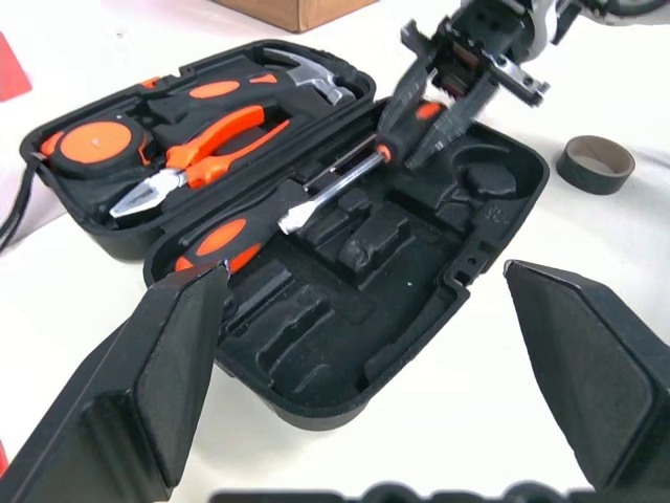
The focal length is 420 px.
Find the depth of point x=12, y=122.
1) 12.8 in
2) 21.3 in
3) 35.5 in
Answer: 1)
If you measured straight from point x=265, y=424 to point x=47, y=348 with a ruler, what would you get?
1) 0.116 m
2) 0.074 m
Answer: 1)
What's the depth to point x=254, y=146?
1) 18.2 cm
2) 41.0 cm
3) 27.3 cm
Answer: 3)
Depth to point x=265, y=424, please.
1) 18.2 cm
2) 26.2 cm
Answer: 1)
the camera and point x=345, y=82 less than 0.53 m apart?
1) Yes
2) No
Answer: 1)
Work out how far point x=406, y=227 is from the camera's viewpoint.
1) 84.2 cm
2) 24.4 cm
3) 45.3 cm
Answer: 2)
